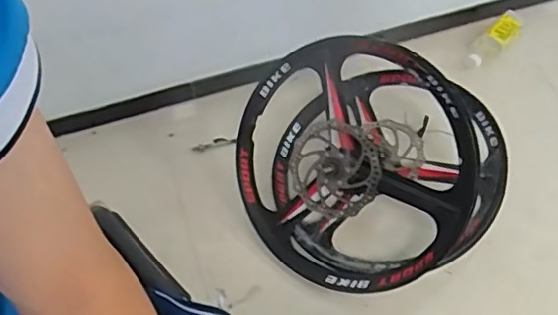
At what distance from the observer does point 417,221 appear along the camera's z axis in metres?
1.138

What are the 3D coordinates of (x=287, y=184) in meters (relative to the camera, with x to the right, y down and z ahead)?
(0.015, 0.050, 1.092)

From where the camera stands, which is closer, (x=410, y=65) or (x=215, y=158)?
(x=410, y=65)

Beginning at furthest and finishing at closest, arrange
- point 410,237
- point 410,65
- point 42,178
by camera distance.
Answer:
1. point 410,237
2. point 410,65
3. point 42,178

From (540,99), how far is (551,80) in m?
0.058

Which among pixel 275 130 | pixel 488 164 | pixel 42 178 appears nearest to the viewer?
pixel 42 178

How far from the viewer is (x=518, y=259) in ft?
3.436

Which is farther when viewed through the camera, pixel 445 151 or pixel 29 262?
pixel 445 151

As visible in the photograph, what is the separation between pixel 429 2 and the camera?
131.4cm

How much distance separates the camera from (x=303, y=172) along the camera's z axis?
0.952 metres

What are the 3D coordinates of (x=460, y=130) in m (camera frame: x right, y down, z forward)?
(0.266, -0.040, 0.871)

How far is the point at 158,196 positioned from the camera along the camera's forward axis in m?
1.150

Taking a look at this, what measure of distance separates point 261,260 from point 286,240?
0.059 meters

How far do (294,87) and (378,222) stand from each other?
1.083 ft

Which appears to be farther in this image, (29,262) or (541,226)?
(541,226)

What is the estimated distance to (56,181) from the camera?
320 millimetres

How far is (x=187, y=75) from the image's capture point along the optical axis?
1137 millimetres

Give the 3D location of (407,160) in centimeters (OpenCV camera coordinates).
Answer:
(22.6, 0.6, 104.8)

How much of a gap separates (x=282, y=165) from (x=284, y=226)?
124 millimetres

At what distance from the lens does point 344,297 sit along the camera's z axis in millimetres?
1026

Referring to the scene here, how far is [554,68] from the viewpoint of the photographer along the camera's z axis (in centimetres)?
126.7

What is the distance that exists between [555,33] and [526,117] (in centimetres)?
21.7
